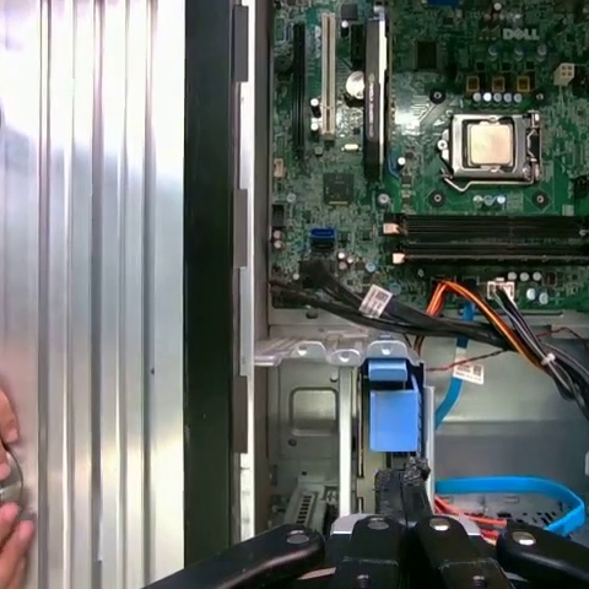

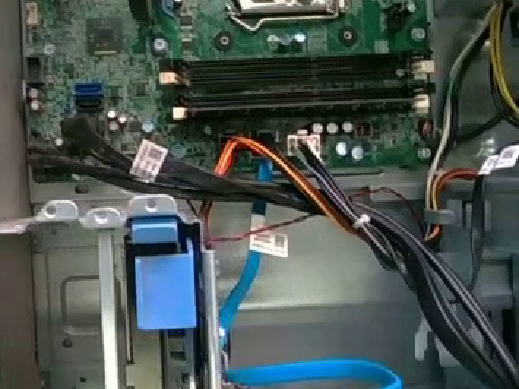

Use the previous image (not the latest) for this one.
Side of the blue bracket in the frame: right.
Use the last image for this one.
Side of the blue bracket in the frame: left.
